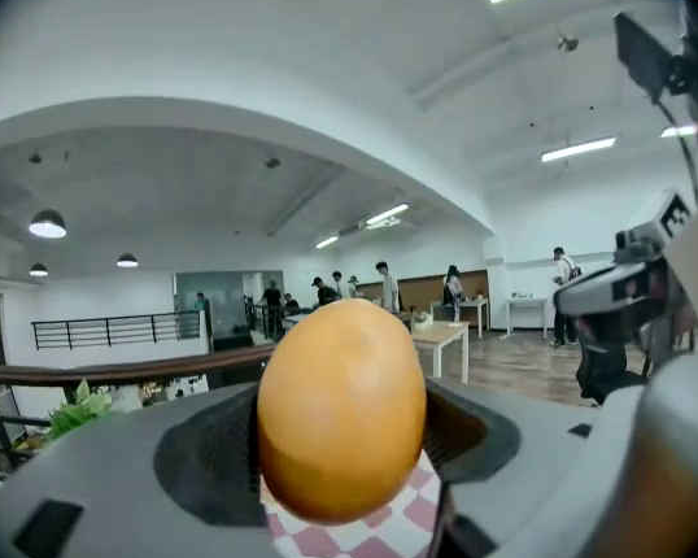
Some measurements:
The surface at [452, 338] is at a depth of 1.628 m.
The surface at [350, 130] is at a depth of 1.175 m.
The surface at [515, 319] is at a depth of 3.447 m.
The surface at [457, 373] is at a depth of 2.279 m.
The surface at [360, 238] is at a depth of 6.677 m.
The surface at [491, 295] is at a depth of 3.826 m.
